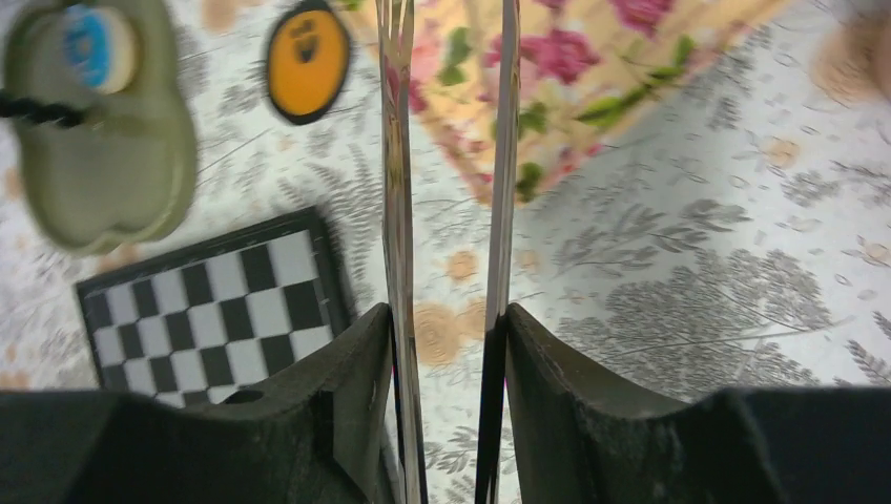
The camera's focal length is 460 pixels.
[INFO] fingertip distance (the smiley coaster located at (307, 53)): 27 centimetres.
[INFO] lateral correction for the flowered tray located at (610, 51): Right.
[INFO] lateral correction for the board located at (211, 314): Left.
